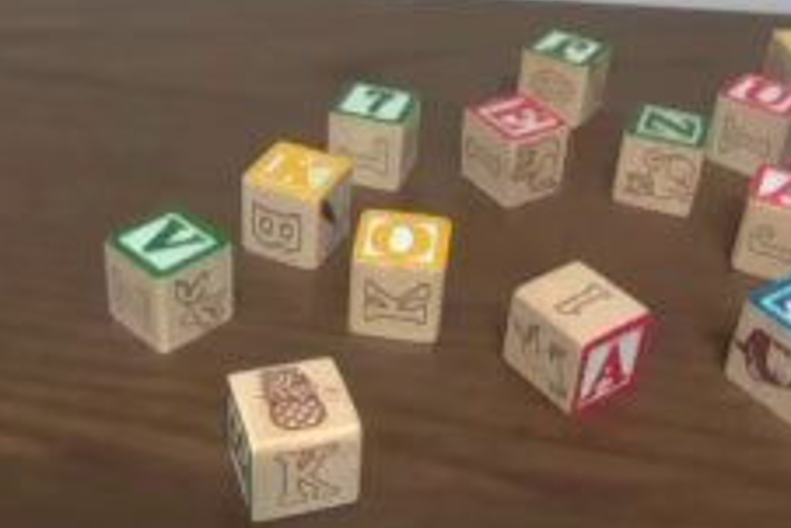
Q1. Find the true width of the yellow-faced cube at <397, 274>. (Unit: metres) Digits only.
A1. 0.029

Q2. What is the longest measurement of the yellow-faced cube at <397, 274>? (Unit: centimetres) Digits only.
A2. 4.1

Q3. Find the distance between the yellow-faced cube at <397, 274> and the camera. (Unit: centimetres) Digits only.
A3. 35.9

